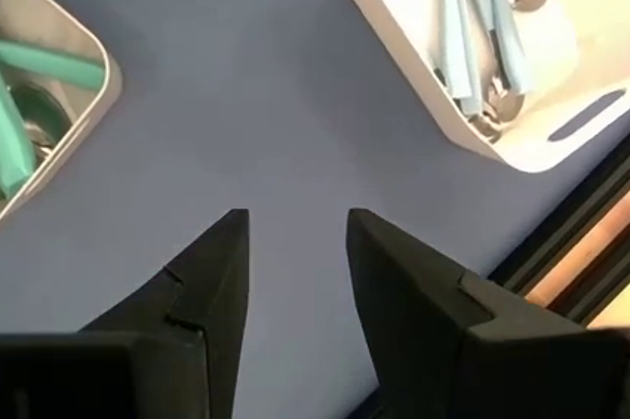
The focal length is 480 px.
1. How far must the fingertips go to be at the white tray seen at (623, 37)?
327 mm.
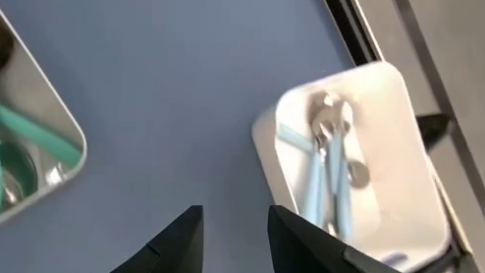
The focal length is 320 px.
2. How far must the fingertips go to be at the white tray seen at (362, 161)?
316 mm.
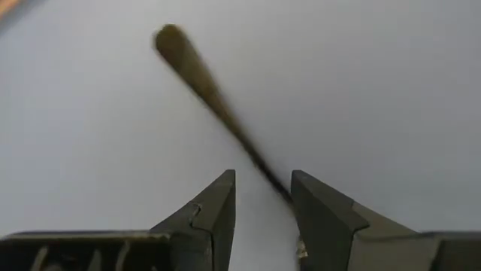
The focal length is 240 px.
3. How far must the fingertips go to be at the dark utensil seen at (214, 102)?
47 mm.
